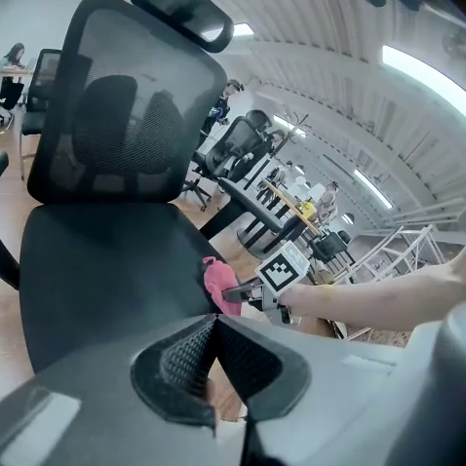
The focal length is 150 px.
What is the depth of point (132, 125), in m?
0.270
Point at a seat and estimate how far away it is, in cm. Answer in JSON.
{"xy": [241, 139], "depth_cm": 116.8}
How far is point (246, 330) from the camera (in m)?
0.080
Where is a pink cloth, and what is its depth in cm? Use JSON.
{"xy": [218, 278], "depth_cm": 36.4}
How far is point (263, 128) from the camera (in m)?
1.079
